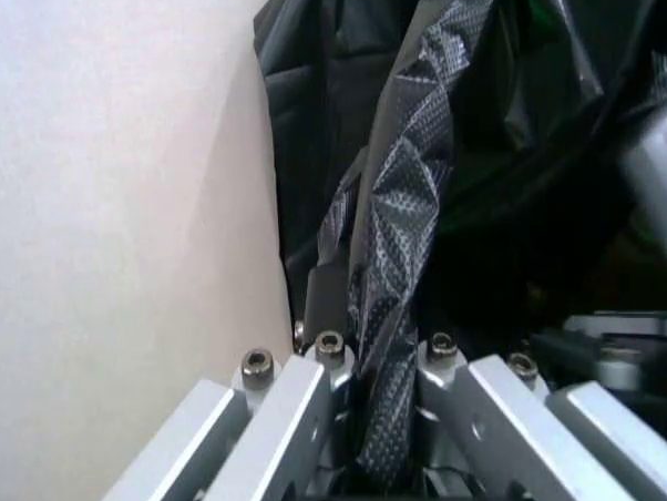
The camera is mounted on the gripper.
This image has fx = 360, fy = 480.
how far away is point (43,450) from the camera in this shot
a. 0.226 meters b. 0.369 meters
b.

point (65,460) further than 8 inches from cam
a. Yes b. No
a.

